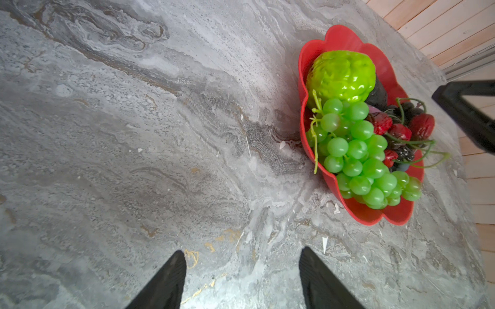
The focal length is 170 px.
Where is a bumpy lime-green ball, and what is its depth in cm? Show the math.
Position in the image: (343, 74)
Endpoints: (336, 50), (343, 101)
Size in pixels = √((343 − 336)² + (101 − 50)²) = 51 px
Real size ≈ 5.7 cm
Distance = focal length × real size / size in pixels = 170 × 5.7 / 51 = 19.0 cm
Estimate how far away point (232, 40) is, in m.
0.220
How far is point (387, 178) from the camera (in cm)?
17.8
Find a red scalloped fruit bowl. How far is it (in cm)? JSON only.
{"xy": [341, 37], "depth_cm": 23.9}
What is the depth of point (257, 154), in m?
0.206
